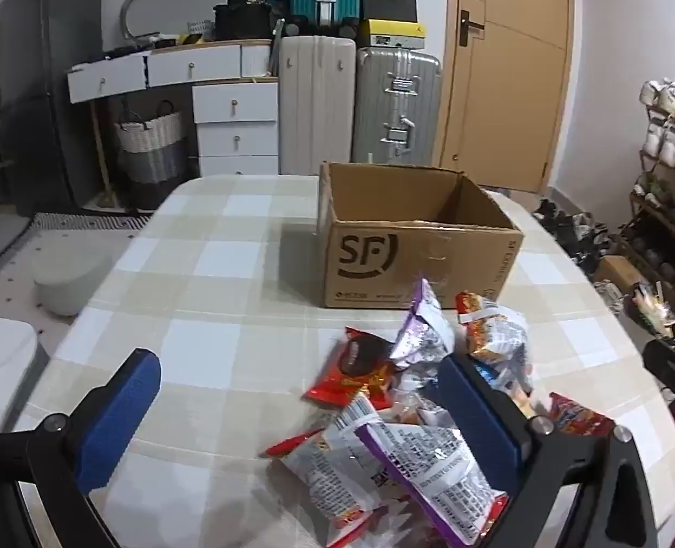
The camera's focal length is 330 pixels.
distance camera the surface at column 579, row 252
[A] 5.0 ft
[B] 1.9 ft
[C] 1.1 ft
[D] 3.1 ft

A

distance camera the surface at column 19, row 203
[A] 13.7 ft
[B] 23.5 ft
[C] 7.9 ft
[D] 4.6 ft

D

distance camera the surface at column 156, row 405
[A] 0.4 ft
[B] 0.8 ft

B

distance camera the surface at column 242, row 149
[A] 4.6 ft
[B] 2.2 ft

A

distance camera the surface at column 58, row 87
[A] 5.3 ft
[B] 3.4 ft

B

